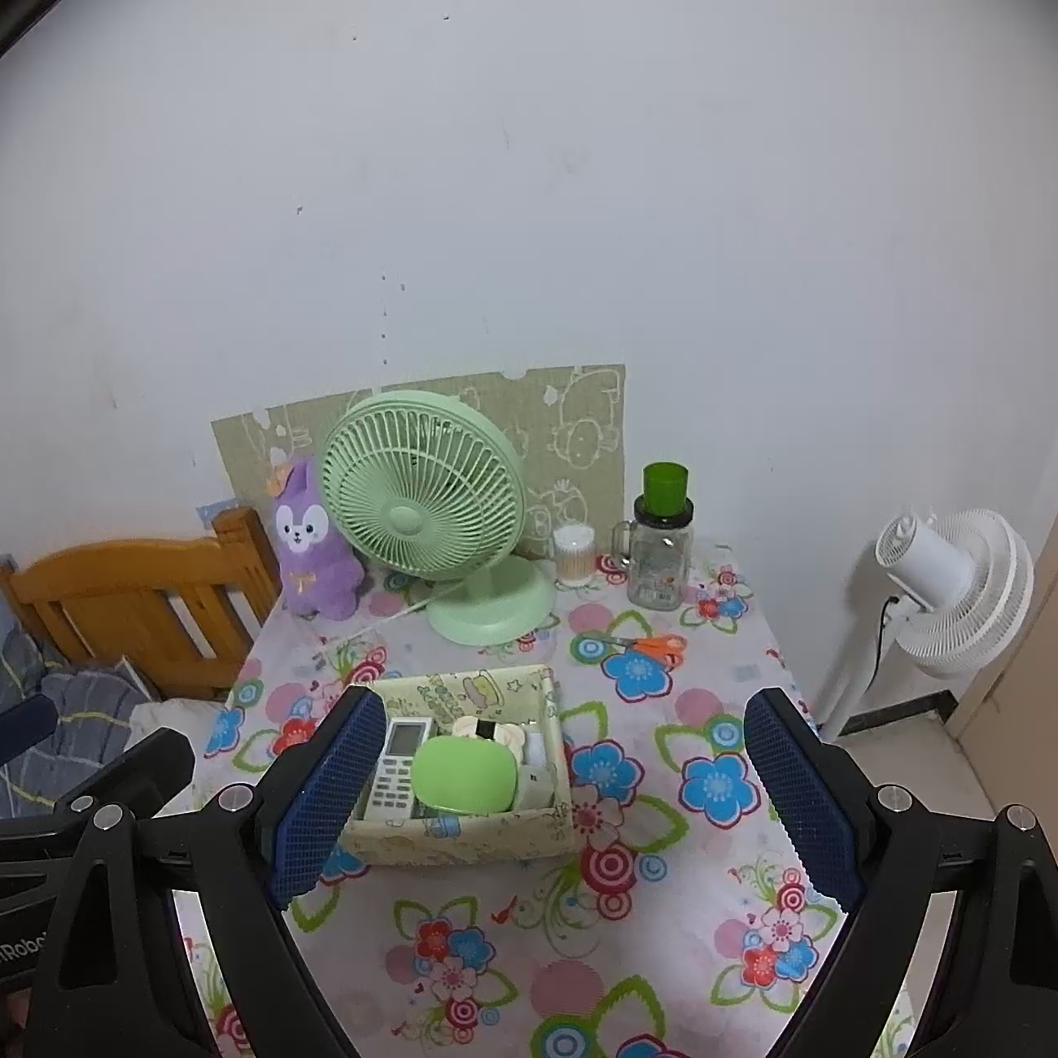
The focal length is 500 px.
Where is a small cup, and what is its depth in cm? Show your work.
Pixel: (574, 541)
Edge pixels: (572, 523), (576, 587)
Apparent size = √((576 − 572)² + (587 − 523)²) = 64 px
Actual size ≈ 8.9 cm
Depth = focal length × actual size ÷ apparent size = 500 × 8.9 ÷ 64 = 69.5 cm
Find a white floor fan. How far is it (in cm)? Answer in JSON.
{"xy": [963, 570], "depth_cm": 59.1}
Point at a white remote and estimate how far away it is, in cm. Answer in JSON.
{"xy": [393, 780], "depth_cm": 39.5}
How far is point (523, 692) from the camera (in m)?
0.46
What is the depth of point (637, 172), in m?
0.46
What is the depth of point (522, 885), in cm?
36.6
